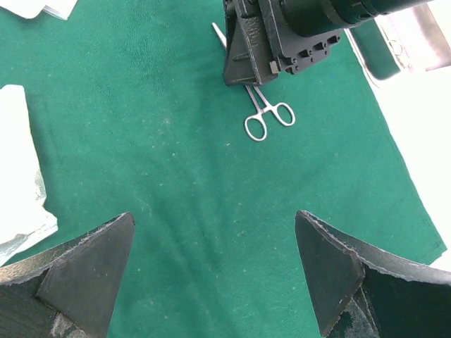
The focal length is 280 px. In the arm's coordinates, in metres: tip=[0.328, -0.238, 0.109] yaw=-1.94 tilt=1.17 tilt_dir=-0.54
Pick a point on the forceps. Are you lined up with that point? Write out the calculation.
Forceps: pixel (266, 110)
Going straight down, the gripper lands at: (179, 230)
Error right in the picture ~ 0.089 m
Error up in the picture ~ 0.131 m
Picture right, in the arm's axes = (cos(yaw), sin(yaw)) = (cos(-1.94), sin(-1.94)) = (-0.361, -0.933)
Picture up, in the arm's axes = (-sin(yaw), cos(yaw)) = (0.933, -0.361)
Move = error right * picture right + error up * picture up = 0.089 * (-0.361, -0.933) + 0.131 * (0.933, -0.361) = (0.090, -0.130) m
New position = tip + move = (0.328, -0.238) + (0.090, -0.130) = (0.418, -0.368) m
Length of the move = sqrt(0.090**2 + (-0.130)**2) = 0.158 m
Lined up (within 0.02 m)? 0.158 >= 0.02, so no
